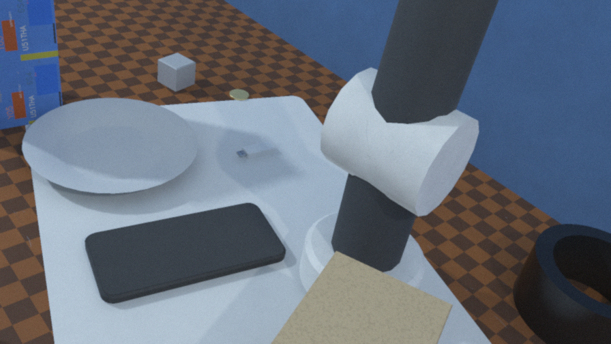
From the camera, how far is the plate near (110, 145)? about 55.2 centimetres
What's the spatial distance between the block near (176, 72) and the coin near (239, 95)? about 7.2 centimetres
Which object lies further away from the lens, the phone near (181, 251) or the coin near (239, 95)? the coin
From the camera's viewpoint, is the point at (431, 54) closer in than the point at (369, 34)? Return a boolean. true
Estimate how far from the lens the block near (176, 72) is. about 63.9 centimetres
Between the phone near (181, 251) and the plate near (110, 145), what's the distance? about 15.4 centimetres
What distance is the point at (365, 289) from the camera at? about 34.8 centimetres
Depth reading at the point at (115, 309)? about 41.2 centimetres
